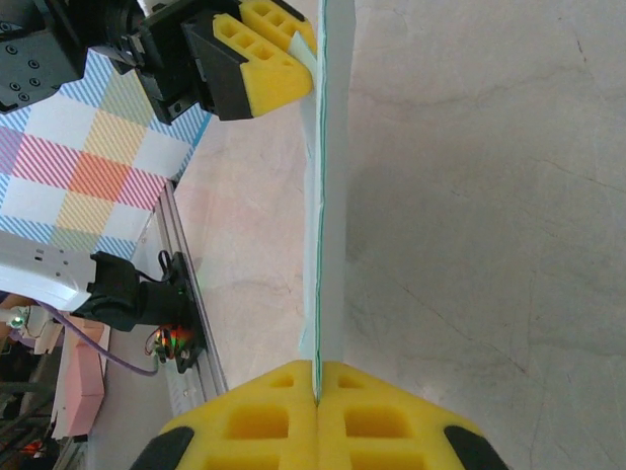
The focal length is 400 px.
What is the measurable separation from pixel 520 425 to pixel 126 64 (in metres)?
0.35

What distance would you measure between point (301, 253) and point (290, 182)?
94mm

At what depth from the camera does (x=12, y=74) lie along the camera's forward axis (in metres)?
0.27

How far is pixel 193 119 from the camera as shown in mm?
759

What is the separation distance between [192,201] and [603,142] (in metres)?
0.59

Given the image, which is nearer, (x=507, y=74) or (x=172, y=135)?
(x=507, y=74)

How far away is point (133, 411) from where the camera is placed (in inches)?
26.51

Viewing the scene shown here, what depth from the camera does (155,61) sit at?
230 mm

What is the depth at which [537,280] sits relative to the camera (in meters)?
0.23

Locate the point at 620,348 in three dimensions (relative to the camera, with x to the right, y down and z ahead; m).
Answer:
(0.154, 0.057, 0.198)

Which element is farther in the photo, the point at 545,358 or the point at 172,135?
the point at 172,135

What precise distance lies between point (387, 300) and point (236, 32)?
0.709ft

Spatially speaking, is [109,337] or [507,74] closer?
[507,74]

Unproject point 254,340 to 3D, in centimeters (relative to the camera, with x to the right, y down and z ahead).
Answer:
(-6.5, 11.8, 44.4)

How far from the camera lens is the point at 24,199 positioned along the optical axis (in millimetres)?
720

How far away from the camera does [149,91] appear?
244mm

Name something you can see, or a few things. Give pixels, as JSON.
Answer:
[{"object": "sheet", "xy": [331, 192]}]

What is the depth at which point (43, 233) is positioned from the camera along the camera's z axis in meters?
0.78
